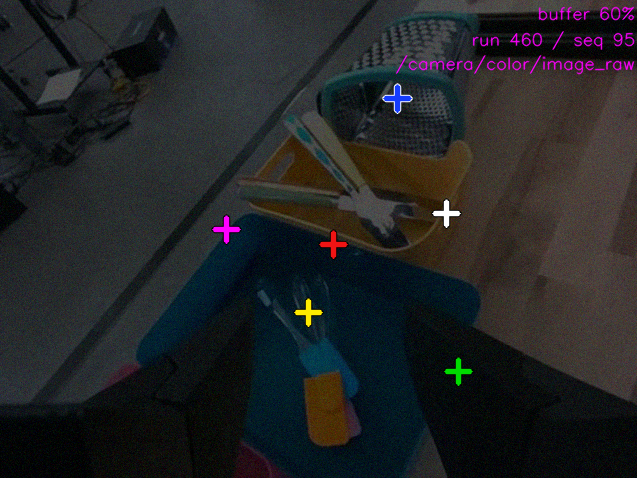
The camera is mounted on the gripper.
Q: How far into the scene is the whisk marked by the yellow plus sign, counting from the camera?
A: 433 millimetres
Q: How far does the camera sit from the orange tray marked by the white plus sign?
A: 393 millimetres
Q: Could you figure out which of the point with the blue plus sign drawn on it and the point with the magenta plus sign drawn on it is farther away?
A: the point with the magenta plus sign drawn on it
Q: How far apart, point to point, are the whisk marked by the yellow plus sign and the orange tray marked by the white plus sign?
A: 163 millimetres
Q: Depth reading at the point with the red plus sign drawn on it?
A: 409 millimetres
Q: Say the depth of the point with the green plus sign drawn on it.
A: 80 millimetres
